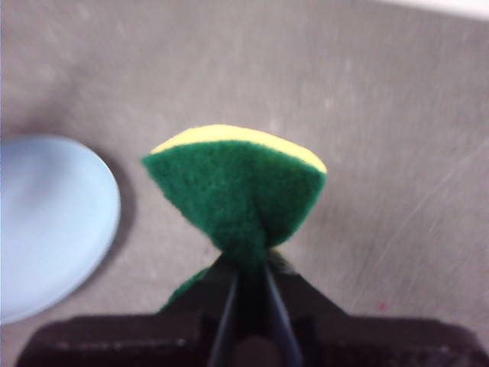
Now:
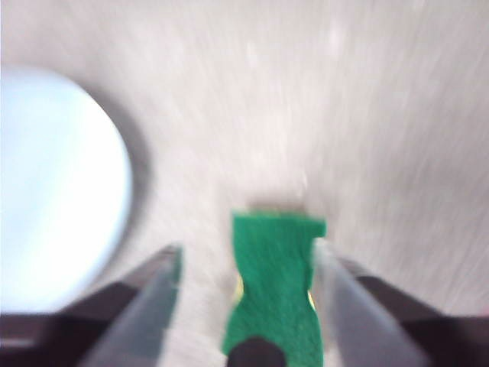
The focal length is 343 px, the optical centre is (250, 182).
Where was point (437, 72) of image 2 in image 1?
[340, 150]
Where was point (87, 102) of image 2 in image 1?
[94, 156]
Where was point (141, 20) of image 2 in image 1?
[136, 104]
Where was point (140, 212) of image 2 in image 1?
[126, 239]
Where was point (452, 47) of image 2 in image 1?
[349, 134]
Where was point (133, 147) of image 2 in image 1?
[124, 191]
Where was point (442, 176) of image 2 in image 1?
[345, 216]
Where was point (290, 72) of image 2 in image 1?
hidden
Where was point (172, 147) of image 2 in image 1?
[154, 192]
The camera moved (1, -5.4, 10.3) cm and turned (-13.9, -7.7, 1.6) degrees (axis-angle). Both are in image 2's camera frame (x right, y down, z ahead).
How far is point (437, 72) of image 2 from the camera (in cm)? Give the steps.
Same point in image 1: (340, 150)
Lens distortion: small
With the camera's turn undone = (340, 150) rotated by (13.9, 7.7, -1.6) degrees = (396, 55)
Shift in x = 396 - 437 = -41 px
Pixels from centre = 396 - 250 = 146 px
Depth = (focal length * move right - pixels from centre * move ahead) / shift = (343 * 1 - 146 * 10.3) / (-41) = (343 - 1503.8) / (-41) = -1160.8 / (-41) = 28.3 cm
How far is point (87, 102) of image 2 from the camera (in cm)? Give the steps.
Same point in image 1: (94, 156)
Lens distortion: small
With the camera's turn undone = (94, 156) rotated by (13.9, 7.7, -1.6) degrees = (139, 76)
Shift in x = 139 - 87 = 52 px
Pixels from centre = 139 - 250 = -111 px
Depth = (focal length * move right - pixels from centre * move ahead) / shift = (343 * 1 - (-111) * 10.3) / 52 = (343 - (-1143.3)) / 52 = 1486.3 / 52 = 28.6 cm
